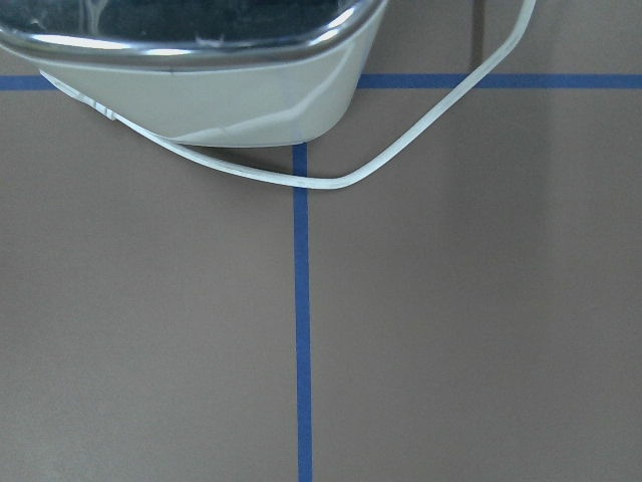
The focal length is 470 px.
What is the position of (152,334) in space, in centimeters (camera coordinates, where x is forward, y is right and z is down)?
(32.3, -11.6, 6.4)

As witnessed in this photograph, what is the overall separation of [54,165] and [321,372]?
0.762 ft

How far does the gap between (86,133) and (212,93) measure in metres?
0.184

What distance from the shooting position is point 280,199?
0.322 meters

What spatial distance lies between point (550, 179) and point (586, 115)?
0.167ft

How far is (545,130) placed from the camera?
326 millimetres

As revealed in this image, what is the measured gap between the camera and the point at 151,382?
1.064ft

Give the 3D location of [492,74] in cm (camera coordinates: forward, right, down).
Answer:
(32.3, 11.9, -11.7)

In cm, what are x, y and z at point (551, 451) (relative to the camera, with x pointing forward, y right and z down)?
(33.4, 16.6, 15.0)

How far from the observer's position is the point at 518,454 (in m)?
0.334

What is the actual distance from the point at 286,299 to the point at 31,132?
0.208m

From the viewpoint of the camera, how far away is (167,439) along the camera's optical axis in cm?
32.6

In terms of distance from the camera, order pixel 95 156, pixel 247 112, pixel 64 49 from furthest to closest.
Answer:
pixel 95 156 > pixel 247 112 > pixel 64 49

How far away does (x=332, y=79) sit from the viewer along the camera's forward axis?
0.191m

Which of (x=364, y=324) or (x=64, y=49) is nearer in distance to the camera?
(x=64, y=49)

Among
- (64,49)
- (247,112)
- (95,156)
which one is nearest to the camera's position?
(64,49)

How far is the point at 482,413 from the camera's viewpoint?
1.089ft

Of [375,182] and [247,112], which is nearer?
[247,112]

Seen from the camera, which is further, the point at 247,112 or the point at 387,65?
the point at 387,65

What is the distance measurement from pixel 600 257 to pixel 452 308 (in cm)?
11.1

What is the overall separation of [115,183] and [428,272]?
8.85 inches

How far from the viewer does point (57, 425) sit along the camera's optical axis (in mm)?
324

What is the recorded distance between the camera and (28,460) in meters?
0.325
